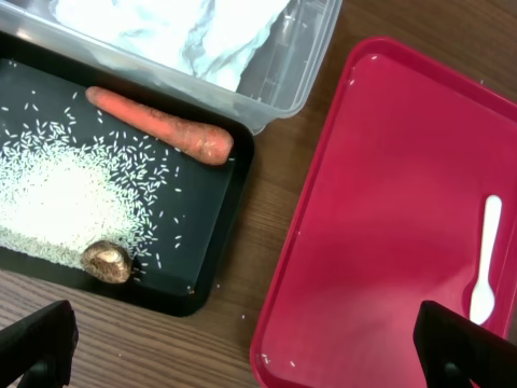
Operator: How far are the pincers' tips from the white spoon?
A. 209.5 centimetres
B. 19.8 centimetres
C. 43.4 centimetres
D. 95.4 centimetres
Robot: C
